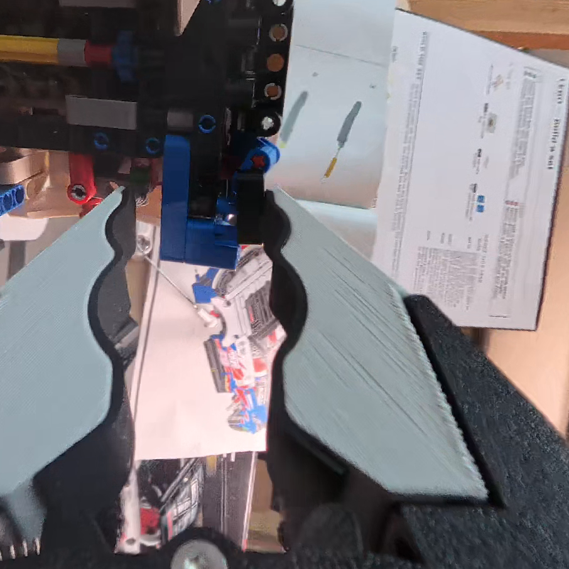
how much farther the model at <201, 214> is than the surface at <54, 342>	6 cm
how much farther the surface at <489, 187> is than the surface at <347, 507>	47 cm
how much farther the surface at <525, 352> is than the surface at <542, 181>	328 cm
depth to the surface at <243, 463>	58 cm
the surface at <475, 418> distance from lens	8 cm
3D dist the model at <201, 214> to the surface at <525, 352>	408 cm
